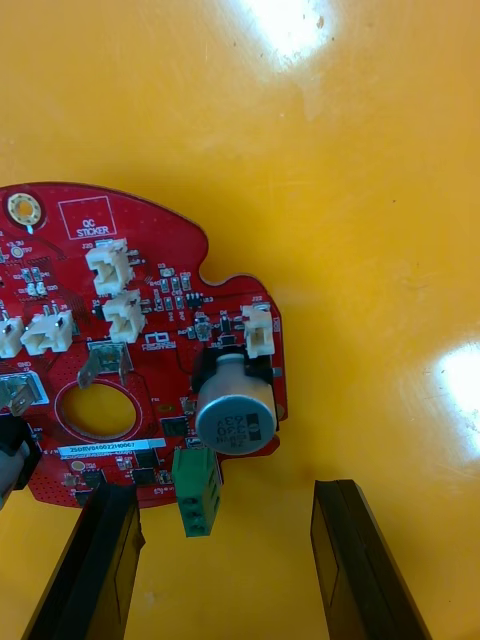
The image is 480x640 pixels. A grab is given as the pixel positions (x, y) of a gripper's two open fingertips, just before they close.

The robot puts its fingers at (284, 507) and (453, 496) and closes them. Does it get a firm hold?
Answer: No

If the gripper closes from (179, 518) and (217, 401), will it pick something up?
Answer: No

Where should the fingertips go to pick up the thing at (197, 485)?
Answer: [[138, 486], [258, 472]]

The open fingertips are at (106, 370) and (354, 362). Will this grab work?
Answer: Yes

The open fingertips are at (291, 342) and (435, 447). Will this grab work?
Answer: No

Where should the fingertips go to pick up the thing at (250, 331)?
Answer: [[146, 382], [316, 375]]

